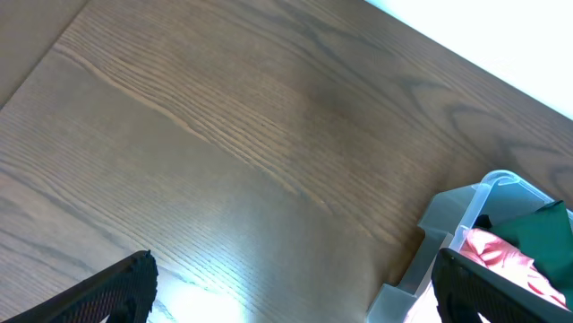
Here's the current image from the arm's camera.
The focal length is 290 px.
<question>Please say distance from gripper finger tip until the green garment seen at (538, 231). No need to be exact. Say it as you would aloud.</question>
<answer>Three hundred seventy-two millimetres.</answer>
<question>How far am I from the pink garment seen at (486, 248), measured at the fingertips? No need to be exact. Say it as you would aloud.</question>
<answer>Three hundred forty-four millimetres.</answer>
